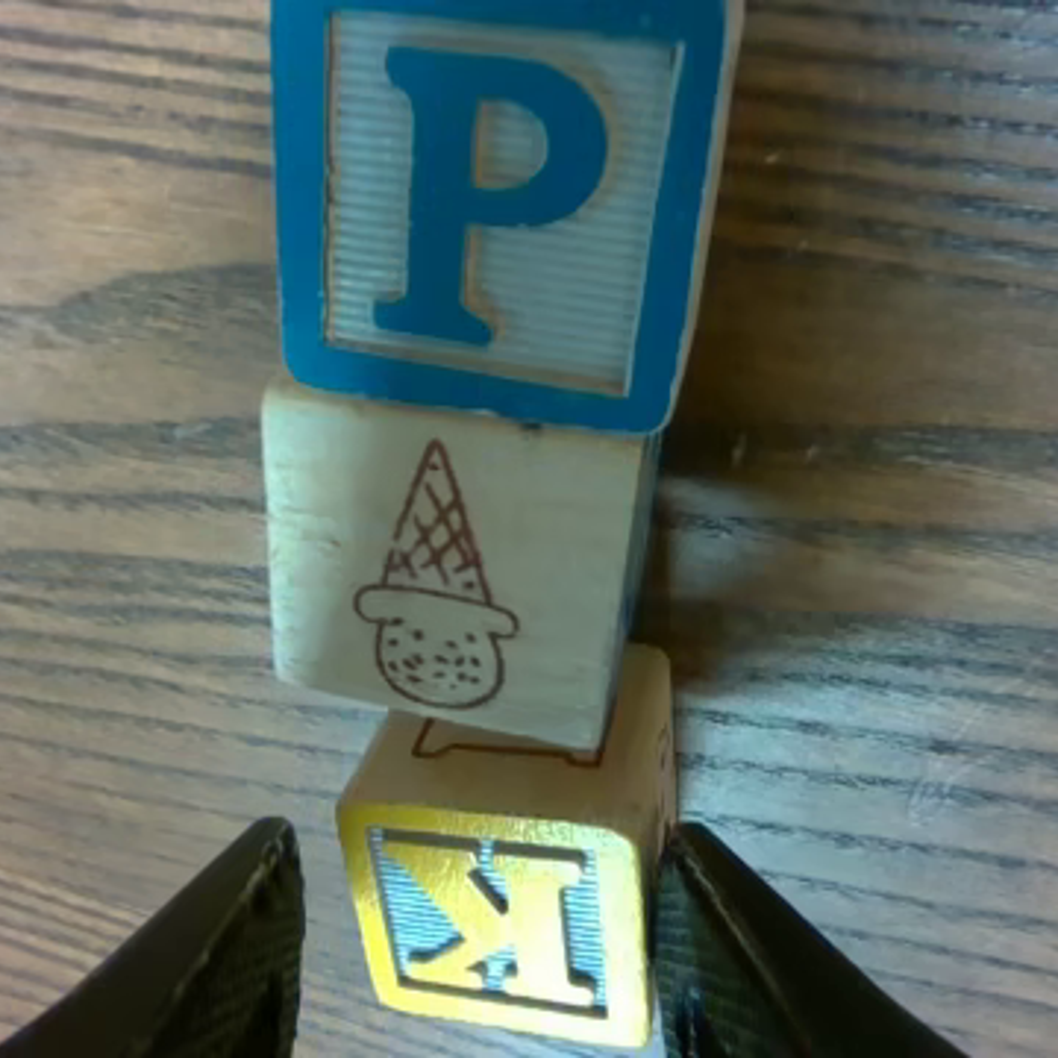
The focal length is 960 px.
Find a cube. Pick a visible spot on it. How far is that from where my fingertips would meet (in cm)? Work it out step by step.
Where the fingertips would meet: pixel (471, 875), depth ≈ 9.5 cm
Cube: pixel (459, 518), depth ≈ 7.5 cm
Forward = object depth − fingertip depth = 7.5 − 9.5 = -2.0 cm
Right of the fingertips ≈ -0.1 cm
Down from the fingertips ≈ -3.5 cm
Total distance = √(forward² + right² + down²) = √((-2.0)² + (-0.1)² + (-3.5)²) = 4.0 cm
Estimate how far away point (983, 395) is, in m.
0.089
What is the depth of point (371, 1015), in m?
0.156
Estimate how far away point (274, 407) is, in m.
0.076
